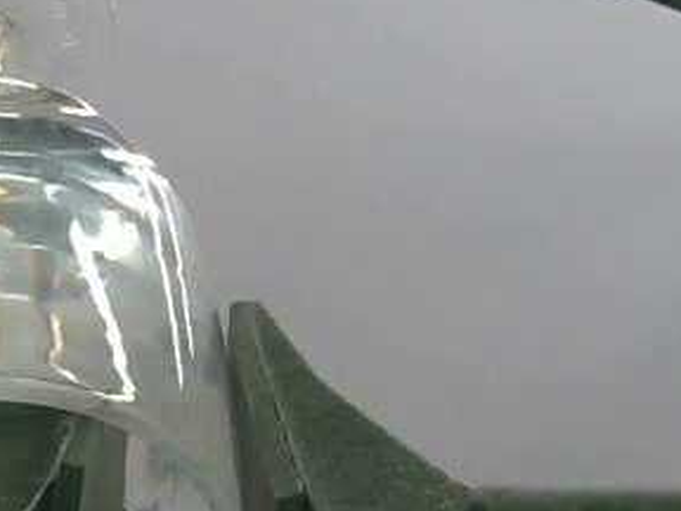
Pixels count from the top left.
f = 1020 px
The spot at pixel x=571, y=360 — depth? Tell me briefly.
Measured from the camera, the spot at pixel x=571, y=360 is 0.939 metres away.
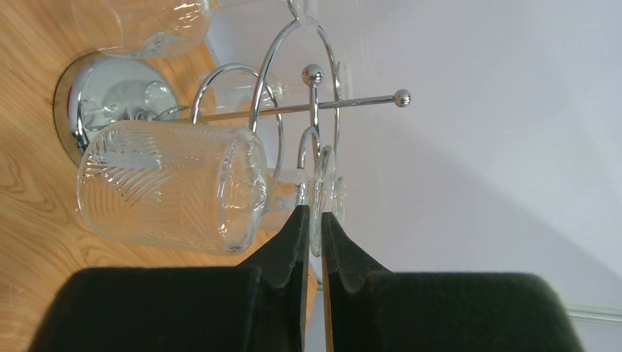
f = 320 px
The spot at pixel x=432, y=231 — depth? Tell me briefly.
Measured from the camera, the spot at pixel x=432, y=231 is 0.753 metres away.
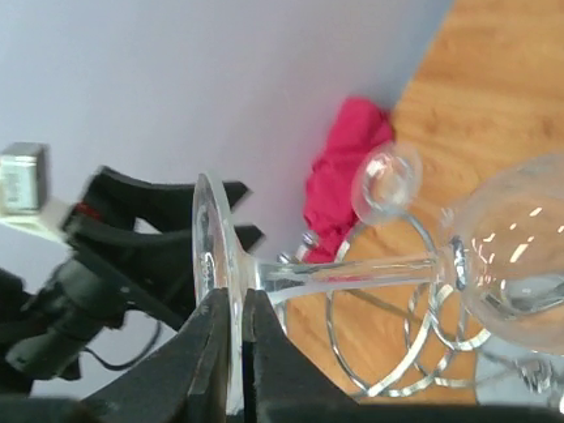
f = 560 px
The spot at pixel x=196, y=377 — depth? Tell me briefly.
Measured from the camera, the spot at pixel x=196, y=377 is 0.085 metres away.
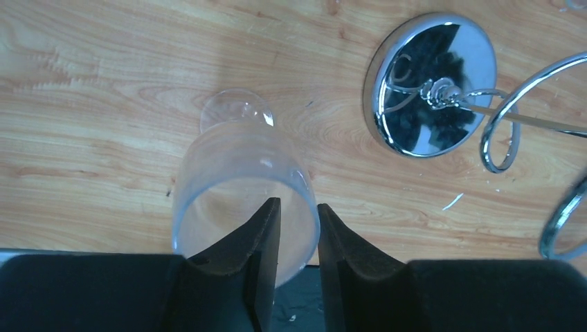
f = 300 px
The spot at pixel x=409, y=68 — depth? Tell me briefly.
Measured from the camera, the spot at pixel x=409, y=68 is 0.281 metres away.
